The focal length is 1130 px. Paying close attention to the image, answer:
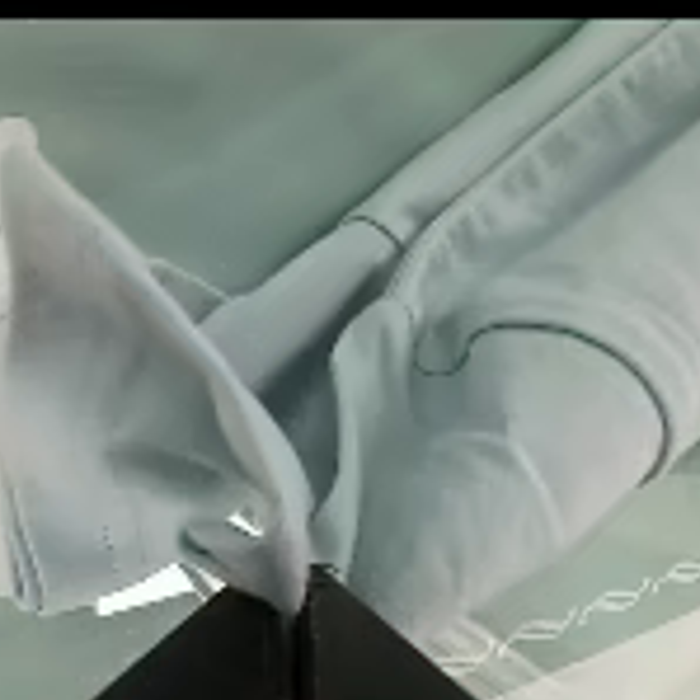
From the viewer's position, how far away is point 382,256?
0.816 feet

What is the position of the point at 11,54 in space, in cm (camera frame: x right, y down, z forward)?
(-5.8, -5.1, 19.6)

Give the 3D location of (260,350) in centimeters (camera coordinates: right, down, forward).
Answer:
(-1.9, 0.0, 23.9)

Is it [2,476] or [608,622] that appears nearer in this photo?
[2,476]

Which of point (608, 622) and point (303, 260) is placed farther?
point (608, 622)

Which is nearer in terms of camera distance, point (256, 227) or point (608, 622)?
point (256, 227)

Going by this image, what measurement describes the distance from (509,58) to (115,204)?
103mm

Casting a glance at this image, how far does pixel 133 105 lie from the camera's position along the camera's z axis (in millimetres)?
212

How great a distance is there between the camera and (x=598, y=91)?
10.72 inches

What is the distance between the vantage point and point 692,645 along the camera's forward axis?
0.40m

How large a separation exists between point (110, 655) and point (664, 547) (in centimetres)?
19.7

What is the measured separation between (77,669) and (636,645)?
20.9 cm

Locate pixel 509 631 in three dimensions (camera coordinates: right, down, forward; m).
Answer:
(0.048, 0.084, 0.335)

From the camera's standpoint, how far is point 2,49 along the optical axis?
0.639 feet

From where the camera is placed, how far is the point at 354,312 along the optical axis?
248 millimetres

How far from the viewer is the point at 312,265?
0.24 m

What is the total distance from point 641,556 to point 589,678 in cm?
4.5

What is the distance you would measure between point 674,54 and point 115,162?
14.4cm

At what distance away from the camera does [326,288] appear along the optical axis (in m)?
0.24

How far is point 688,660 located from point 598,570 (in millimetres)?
78

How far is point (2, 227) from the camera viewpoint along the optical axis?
19.8 centimetres
